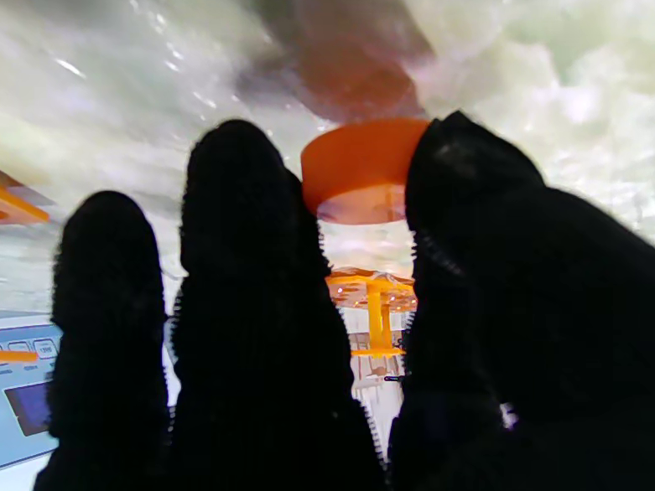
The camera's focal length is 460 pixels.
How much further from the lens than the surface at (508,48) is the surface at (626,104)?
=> 21 millimeters.
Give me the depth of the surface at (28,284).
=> 303 millimeters.
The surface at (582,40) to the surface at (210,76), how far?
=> 72 millimeters.
